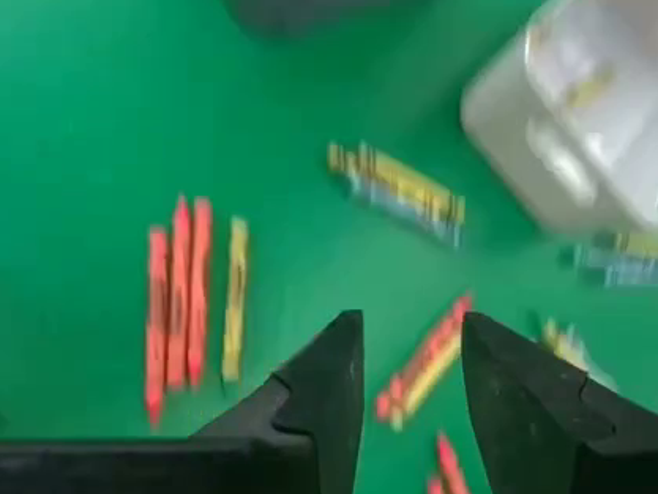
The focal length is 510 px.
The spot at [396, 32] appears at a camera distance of 327 mm.
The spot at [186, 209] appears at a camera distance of 273 mm.
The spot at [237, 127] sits 289 mm from the camera.
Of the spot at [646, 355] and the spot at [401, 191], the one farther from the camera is the spot at [646, 355].
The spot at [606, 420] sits 60 mm from the camera.
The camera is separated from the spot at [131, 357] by 259 mm.
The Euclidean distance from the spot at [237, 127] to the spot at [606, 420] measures 260 mm.
